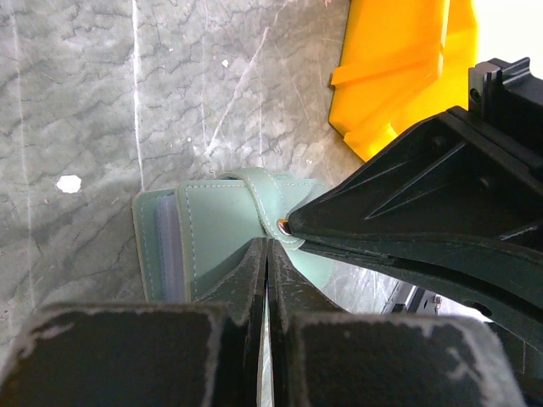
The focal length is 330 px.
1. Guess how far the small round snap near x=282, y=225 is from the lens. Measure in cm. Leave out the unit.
15.7
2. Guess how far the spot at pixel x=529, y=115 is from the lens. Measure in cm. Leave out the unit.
11.1
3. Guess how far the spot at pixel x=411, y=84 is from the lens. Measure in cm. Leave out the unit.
20.1
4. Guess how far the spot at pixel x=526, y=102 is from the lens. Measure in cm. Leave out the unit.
10.9
